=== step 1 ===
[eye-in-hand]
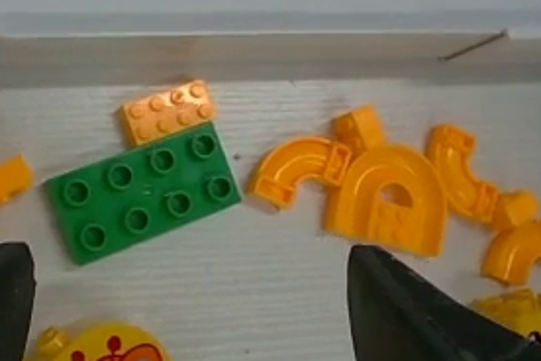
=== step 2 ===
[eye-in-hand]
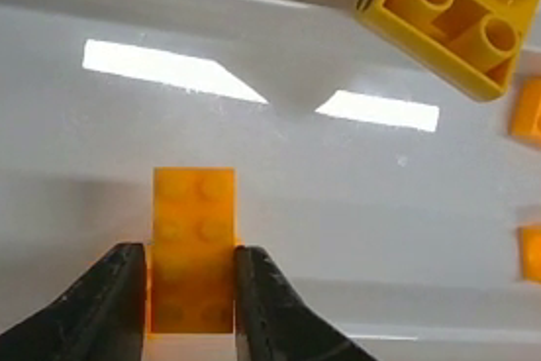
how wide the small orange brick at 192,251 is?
0.016 meters.

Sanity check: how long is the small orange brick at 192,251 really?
0.032 meters.

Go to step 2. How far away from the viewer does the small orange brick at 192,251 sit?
0.145 meters.

